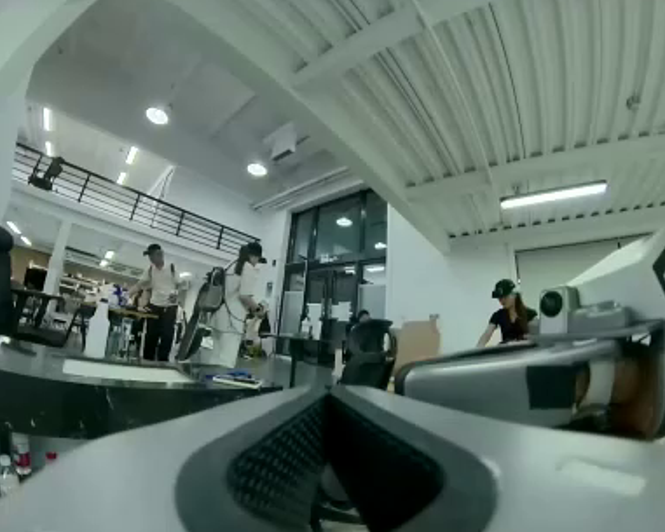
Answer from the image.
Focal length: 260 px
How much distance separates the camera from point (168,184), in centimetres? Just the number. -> 604.7
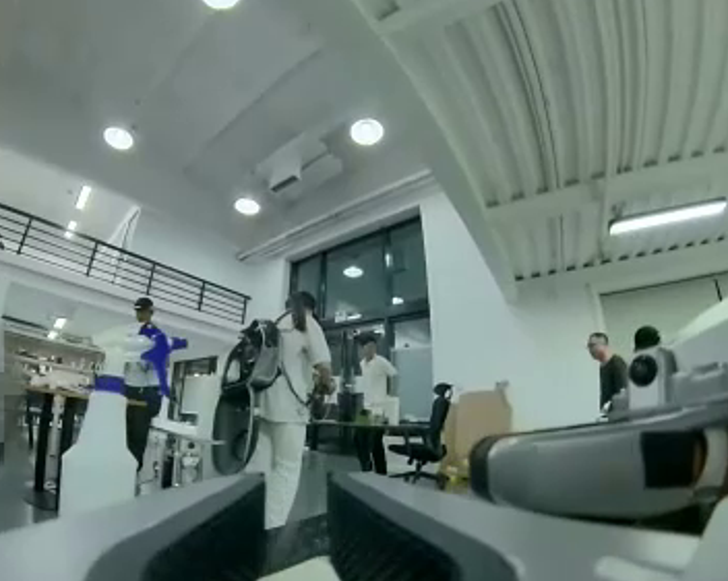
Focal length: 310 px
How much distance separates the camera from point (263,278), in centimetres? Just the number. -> 711.7
